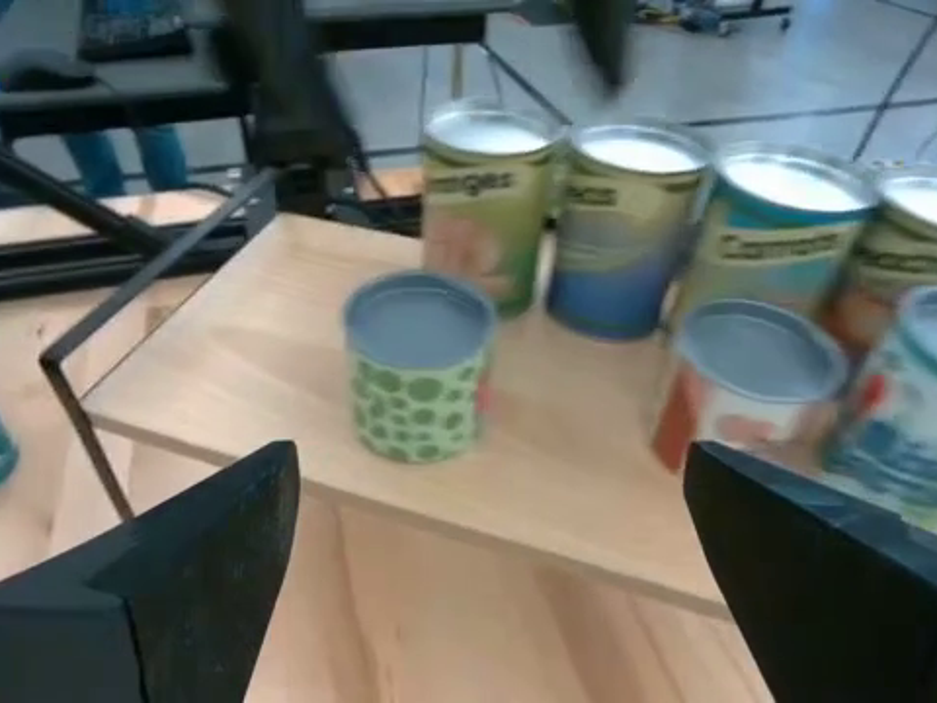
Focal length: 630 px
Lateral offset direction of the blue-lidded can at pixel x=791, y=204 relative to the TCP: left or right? right
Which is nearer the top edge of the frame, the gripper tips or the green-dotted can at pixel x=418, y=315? the green-dotted can at pixel x=418, y=315
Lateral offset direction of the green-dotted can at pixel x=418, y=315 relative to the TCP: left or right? left
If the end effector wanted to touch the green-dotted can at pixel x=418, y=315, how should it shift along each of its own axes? left by 2.1 cm, then down by 2.1 cm, then forward by 15.6 cm
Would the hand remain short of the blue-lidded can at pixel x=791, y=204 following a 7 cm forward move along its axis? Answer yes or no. yes
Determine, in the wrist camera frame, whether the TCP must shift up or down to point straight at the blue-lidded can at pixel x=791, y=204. up
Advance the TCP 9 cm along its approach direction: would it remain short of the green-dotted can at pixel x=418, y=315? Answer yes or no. yes
